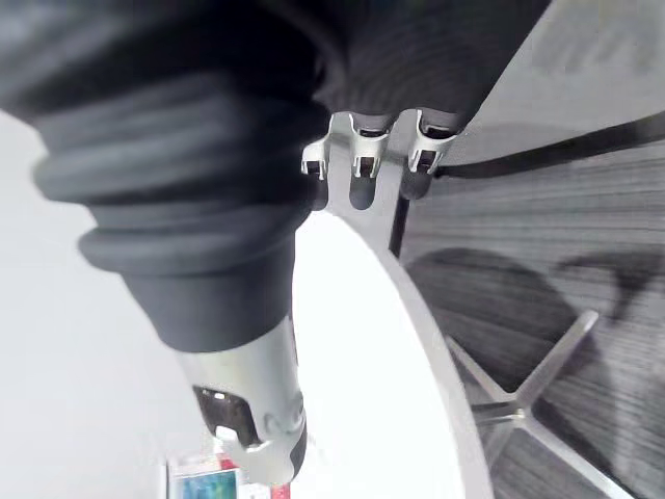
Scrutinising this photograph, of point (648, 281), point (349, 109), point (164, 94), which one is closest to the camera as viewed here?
point (164, 94)

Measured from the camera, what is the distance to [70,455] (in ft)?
2.20

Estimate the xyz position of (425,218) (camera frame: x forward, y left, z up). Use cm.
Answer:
(88.3, -29.2, 12.0)

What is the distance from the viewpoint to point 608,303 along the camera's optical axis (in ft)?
1.75

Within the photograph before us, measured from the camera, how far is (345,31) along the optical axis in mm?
51

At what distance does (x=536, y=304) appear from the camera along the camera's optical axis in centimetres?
62.5

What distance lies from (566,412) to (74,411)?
97.7cm

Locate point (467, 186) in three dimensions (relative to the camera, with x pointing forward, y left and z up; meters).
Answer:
(0.793, -0.367, 0.189)

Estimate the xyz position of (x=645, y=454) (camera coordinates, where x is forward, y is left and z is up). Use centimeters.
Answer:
(46.2, -49.9, -29.8)

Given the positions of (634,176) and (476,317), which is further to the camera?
(476,317)

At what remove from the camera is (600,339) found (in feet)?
1.76

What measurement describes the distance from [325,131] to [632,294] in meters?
0.68

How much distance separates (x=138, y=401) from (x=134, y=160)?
858 millimetres

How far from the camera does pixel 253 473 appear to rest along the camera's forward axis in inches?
2.68

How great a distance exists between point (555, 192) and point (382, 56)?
2.408 ft

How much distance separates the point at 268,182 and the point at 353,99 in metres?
0.04

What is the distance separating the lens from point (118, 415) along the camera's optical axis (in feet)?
2.32

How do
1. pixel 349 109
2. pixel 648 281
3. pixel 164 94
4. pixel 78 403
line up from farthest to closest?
pixel 78 403
pixel 648 281
pixel 349 109
pixel 164 94

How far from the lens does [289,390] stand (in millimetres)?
64

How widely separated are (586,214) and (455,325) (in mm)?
351

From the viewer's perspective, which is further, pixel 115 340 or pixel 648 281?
pixel 115 340

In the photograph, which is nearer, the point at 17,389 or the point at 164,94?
the point at 164,94

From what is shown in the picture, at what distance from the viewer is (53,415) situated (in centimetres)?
65.0
